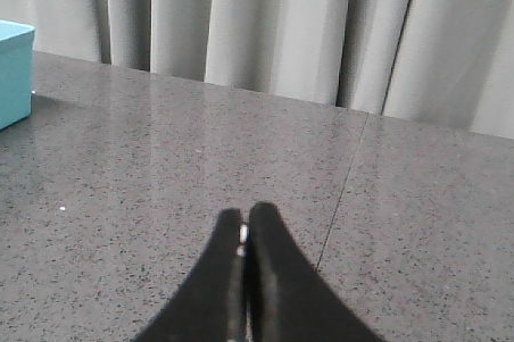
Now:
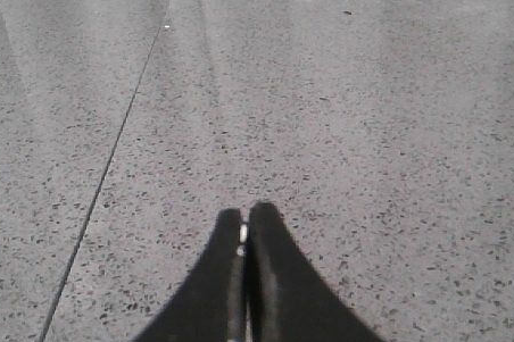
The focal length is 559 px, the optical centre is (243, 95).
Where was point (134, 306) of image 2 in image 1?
out of view
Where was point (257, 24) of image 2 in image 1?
[436, 209]
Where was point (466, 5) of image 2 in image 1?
out of view
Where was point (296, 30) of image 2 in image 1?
[475, 229]
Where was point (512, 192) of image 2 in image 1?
out of view
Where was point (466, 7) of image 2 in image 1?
out of view
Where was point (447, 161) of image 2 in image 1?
out of view
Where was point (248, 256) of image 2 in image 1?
on the gripper
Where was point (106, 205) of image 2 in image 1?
out of view
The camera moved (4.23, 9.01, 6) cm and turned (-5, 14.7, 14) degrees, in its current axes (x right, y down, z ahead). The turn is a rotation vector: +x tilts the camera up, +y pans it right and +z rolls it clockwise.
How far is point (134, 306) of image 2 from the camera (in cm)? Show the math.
In image 1: out of view, so can't triangulate
Depth ≈ 20.8 cm
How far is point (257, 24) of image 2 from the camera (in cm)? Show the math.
In image 1: (436, 209)
Lens distortion: small
With the camera's turn undone = (436, 209) rotated by (5, -14.7, -14) degrees = (300, 124)
Parallax in y = 124 − 24 = 100 px
Pixels from centre = 124 − 95 = 29 px
Depth = (focal length × move down − pixels from centre × move ahead) / parallax = (559 × 9.01 − 29 × 6) / 100 = (5036.59 − 174) / 100 = 4862.59 / 100 = 48.6 cm
